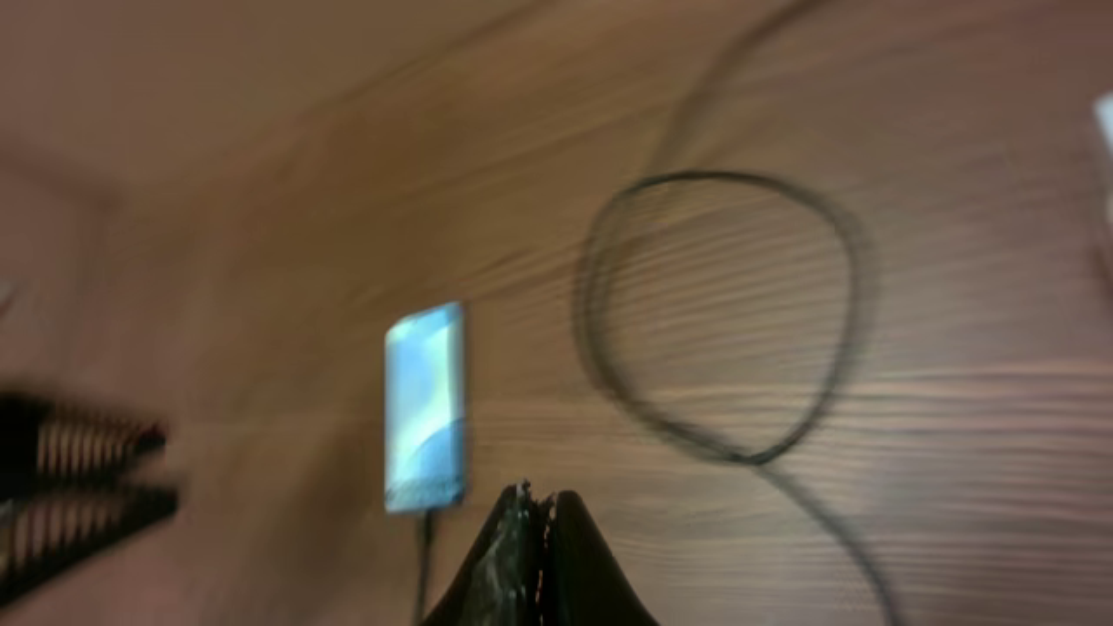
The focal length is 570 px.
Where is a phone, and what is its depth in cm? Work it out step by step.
Position in the image: (426, 480)
Endpoints: (425, 312), (425, 510)
Span in pixels = 510 − 312 = 198 px
Real span ≈ 15.9 cm
Distance from the camera = focal length × real span / span in pixels = 570 × 15.9 / 198 = 45.8 cm
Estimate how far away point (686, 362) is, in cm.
36.3
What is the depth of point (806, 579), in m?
0.298
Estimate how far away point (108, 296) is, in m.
0.847
